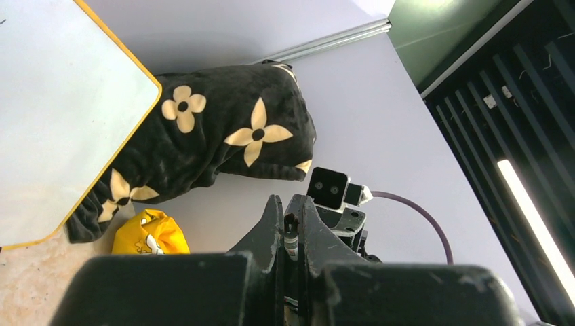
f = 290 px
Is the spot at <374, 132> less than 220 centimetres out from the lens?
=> yes
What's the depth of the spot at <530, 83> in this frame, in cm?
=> Roughly 181.2 centimetres from the viewpoint.
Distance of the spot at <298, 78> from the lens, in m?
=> Roughly 0.958 metres.
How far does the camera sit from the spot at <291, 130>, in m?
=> It's about 0.737 metres away.
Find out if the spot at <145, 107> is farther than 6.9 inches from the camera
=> yes
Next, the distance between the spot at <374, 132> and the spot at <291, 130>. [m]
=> Around 0.323 metres.
